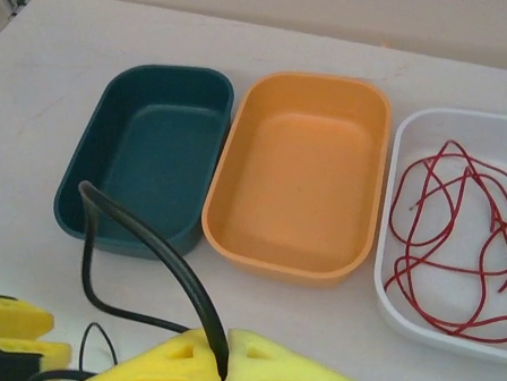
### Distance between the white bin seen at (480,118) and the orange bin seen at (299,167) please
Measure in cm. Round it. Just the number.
19

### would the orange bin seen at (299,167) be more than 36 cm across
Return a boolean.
False

